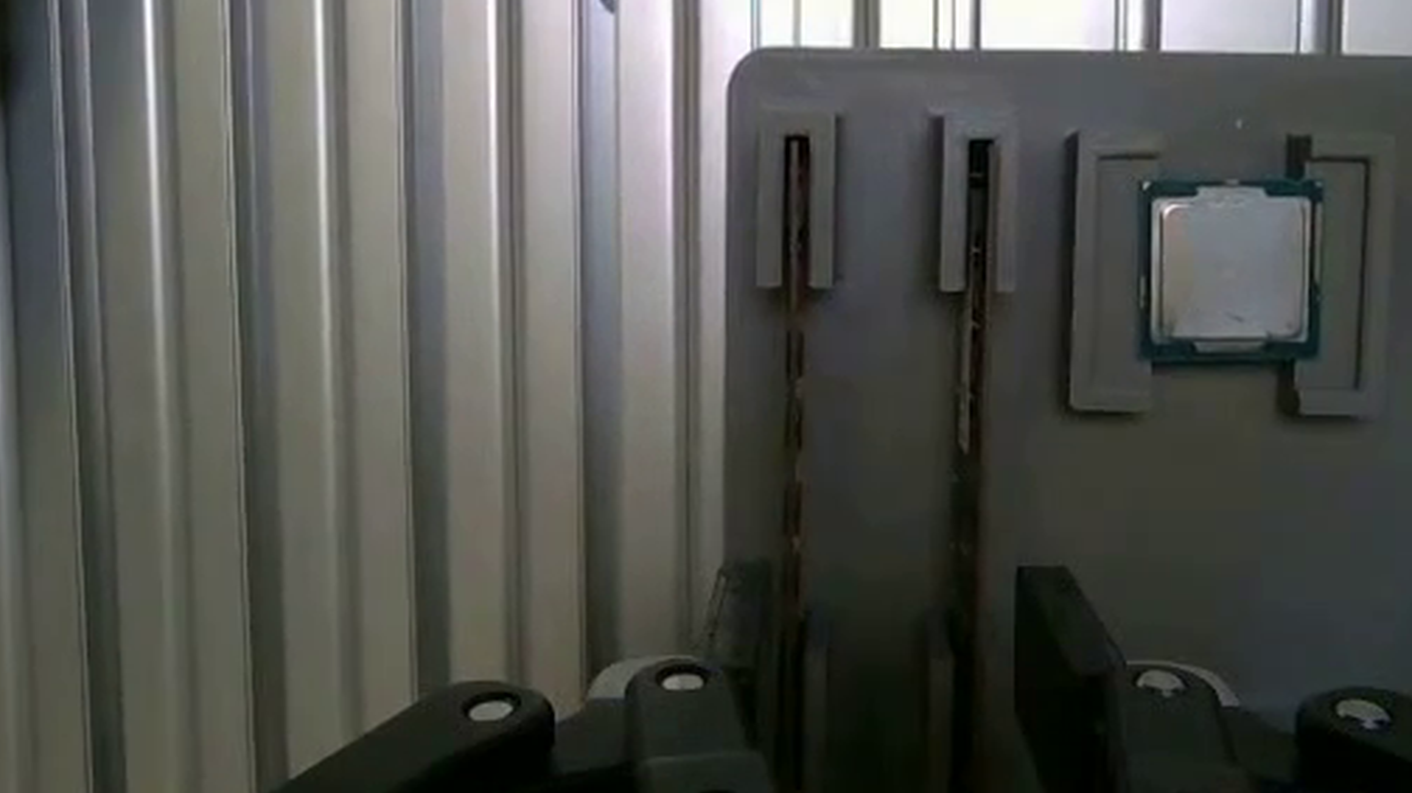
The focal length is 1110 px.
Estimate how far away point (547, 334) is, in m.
0.25
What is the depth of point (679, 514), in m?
0.25
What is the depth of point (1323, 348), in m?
0.23
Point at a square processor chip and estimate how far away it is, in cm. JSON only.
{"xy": [1225, 242], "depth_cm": 22.4}
